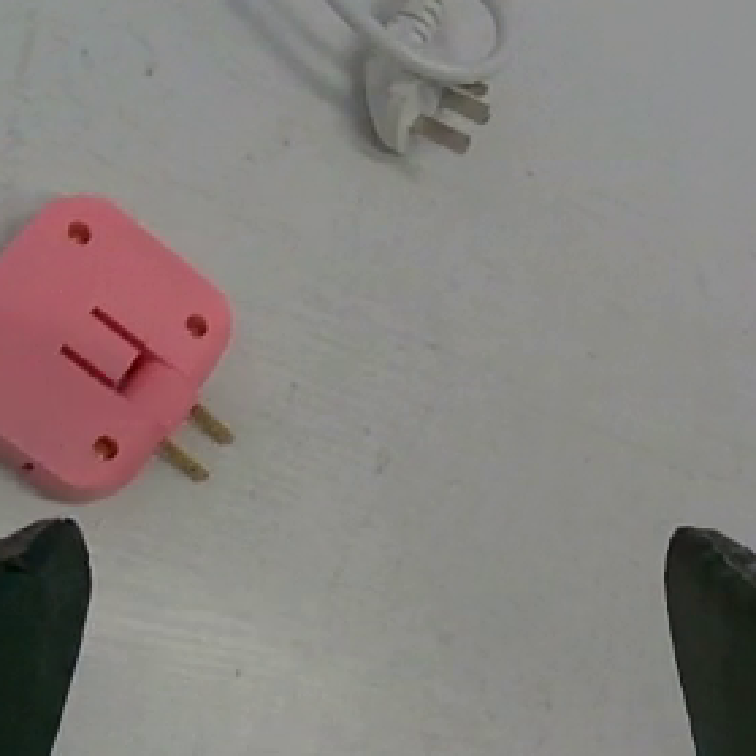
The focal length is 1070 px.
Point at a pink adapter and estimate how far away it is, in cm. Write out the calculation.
Pixel: (79, 353)
Endpoints: (18, 466), (184, 263)
Size in the image = √((184 − 18)² + (466 − 263)²) = 262 px
Actual size ≈ 6.6 cm
Distance from the camera = focal length × actual size ÷ size in the image = 1070 × 6.6 ÷ 262 = 27.0 cm
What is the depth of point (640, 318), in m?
0.374
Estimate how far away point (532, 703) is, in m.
0.317
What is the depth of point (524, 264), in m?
0.352
